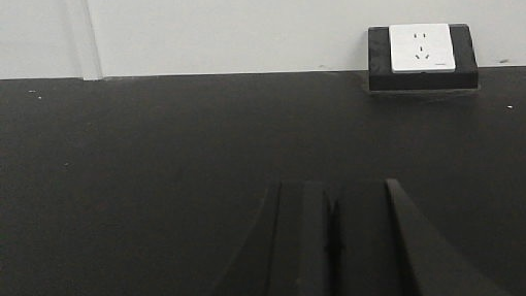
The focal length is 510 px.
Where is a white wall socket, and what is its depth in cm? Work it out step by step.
Location: (420, 46)
Endpoints: (390, 49), (452, 47)
Apparent span = sqrt((452 - 390)^2 + (49 - 47)^2) = 62 px
Real span ≈ 8.2 cm
Distance from the camera = focal length * real span / apparent span = 510 * 8.2 / 62 = 67.5 cm
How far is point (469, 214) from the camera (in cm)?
41.2
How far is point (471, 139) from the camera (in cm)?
52.4
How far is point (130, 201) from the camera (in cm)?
45.3
